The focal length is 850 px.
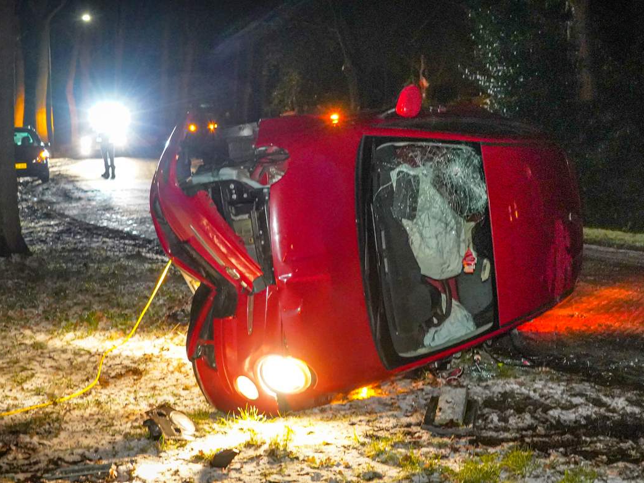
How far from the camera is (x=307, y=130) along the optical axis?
4800 mm

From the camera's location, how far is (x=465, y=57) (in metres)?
34.9

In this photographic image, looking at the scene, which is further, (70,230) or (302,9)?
(302,9)

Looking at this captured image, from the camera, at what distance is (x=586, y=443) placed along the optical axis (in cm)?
460

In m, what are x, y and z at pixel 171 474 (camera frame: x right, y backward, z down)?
(-0.75, -4.30, 1.17)

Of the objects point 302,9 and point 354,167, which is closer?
point 354,167

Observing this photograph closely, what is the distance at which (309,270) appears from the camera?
14.7 ft

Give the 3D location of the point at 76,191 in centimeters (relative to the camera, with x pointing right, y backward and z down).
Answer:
(-634, -2226, -128)

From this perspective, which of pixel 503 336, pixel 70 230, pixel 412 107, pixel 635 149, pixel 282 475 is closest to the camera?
pixel 282 475

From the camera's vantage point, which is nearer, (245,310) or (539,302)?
(245,310)

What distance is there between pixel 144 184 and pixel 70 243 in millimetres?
10563

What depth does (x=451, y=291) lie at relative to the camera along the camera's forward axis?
18.5 ft

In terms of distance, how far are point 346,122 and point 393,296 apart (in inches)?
41.7

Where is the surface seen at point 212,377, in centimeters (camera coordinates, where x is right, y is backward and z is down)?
(-63, -494, 79)

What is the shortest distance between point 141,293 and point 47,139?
41.1 m

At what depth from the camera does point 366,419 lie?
5.09 m

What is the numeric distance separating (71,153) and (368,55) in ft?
55.6

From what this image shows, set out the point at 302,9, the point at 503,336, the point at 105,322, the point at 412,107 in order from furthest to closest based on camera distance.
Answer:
the point at 302,9 > the point at 105,322 > the point at 503,336 > the point at 412,107

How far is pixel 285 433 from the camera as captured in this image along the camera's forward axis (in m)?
4.82

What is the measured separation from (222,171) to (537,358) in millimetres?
3103

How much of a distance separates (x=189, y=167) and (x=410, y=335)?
1.63m

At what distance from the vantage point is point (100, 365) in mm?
6381

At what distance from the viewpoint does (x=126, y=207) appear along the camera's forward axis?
18.3 m
